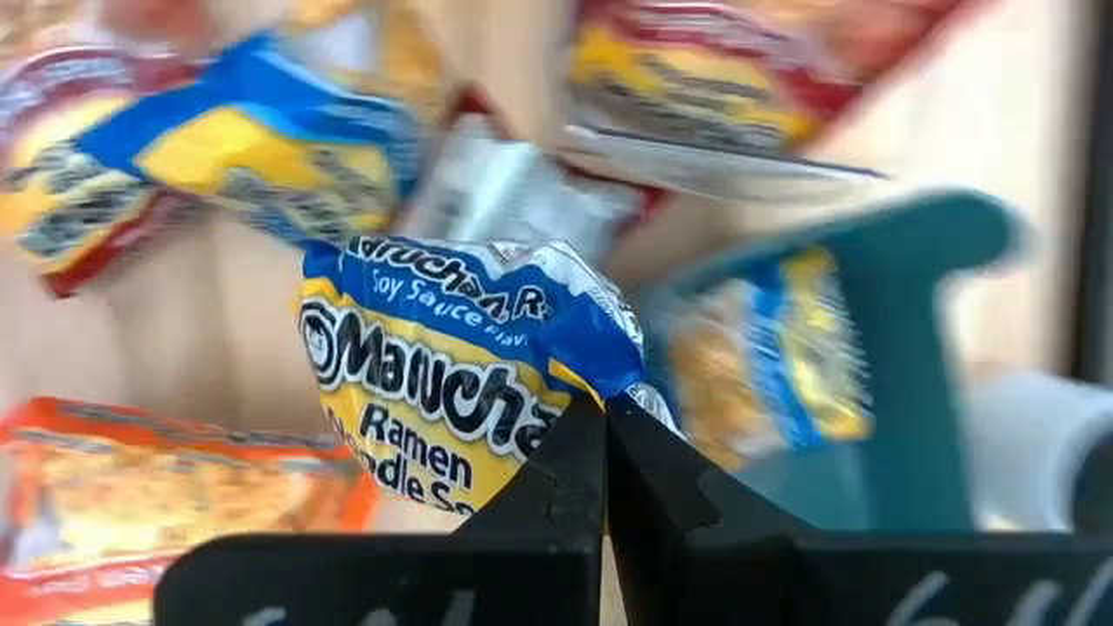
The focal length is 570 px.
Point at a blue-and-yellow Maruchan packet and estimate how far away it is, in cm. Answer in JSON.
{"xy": [287, 146], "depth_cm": 17.3}
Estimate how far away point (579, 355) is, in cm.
10.5
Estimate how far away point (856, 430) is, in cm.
30.2
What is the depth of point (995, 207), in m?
0.23
